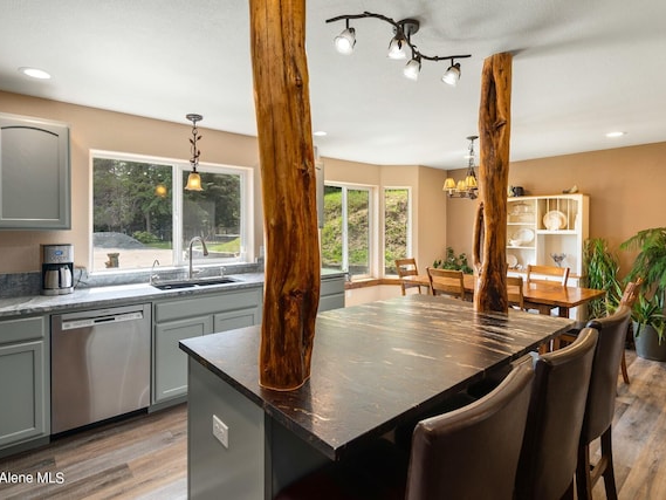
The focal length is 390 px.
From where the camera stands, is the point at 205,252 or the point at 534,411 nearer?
the point at 534,411

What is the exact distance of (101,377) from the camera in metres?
2.60

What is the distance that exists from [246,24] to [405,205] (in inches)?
175

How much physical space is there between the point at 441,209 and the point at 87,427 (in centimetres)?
550

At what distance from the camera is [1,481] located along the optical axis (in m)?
2.10

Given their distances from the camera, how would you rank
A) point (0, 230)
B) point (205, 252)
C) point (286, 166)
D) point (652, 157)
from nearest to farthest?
point (286, 166) → point (0, 230) → point (205, 252) → point (652, 157)

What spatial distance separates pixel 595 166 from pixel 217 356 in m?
5.27

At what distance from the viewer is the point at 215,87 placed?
8.80ft

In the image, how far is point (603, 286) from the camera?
15.2 feet

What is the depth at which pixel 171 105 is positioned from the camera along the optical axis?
121 inches

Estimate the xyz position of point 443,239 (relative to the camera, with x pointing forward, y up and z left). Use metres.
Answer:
(6.43, 0.17, -1.81)

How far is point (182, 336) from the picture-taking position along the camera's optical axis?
296 cm

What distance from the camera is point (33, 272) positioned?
281 cm

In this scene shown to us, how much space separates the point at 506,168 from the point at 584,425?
4.57ft

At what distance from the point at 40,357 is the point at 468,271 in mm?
5308

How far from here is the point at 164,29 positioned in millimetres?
1910

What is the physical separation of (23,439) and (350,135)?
3614 mm

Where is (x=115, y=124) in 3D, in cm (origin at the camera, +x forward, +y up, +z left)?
(320, 106, 184)

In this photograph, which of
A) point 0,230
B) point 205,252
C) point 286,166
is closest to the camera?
point 286,166

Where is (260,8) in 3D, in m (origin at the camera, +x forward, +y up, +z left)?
(1.15, 0.72, 0.22)

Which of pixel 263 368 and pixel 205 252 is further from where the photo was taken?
pixel 205 252

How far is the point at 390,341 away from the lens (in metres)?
1.74

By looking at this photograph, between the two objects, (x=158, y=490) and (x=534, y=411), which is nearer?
(x=534, y=411)
